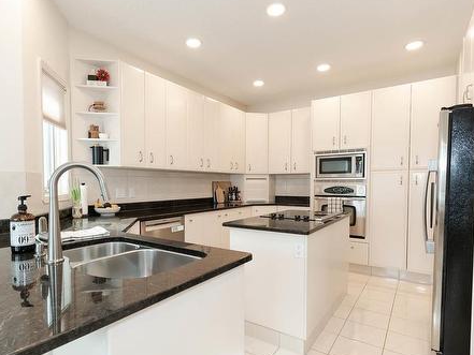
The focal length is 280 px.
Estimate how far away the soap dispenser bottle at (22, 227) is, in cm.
121.7
